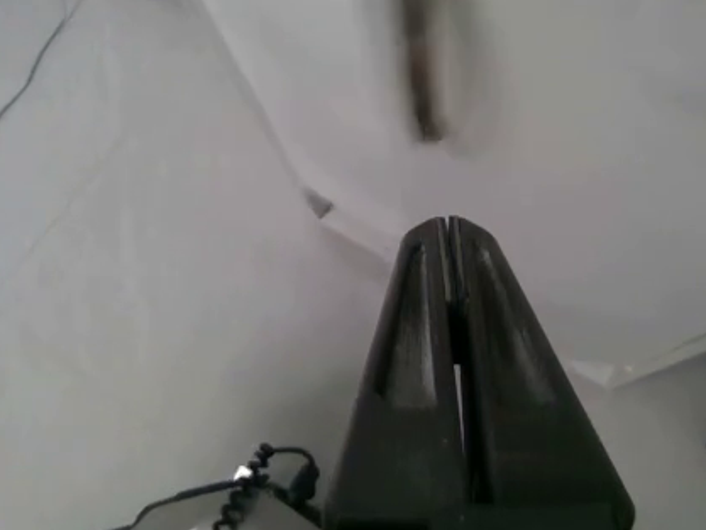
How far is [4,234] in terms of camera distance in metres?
1.083

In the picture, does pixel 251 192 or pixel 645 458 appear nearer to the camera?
pixel 645 458

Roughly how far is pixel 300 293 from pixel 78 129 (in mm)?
601

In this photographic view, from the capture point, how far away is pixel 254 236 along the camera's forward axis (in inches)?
37.87

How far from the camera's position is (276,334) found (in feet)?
2.919

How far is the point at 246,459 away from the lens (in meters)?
0.851

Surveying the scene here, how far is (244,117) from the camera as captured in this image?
104.1 centimetres

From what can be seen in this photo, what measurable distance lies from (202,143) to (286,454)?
23.01 inches

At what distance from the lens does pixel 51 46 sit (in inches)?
48.68

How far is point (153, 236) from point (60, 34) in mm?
566

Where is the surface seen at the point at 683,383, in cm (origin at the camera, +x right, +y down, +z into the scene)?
(47.8, 17.2, 75.0)

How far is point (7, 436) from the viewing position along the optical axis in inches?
37.81

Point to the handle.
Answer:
(425, 58)

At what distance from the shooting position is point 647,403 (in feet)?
2.441

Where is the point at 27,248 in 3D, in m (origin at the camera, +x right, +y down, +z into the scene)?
(-0.591, -0.031, 1.059)

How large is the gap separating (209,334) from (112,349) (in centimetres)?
17.7

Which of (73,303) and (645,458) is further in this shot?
(73,303)

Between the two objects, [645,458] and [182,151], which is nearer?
[645,458]
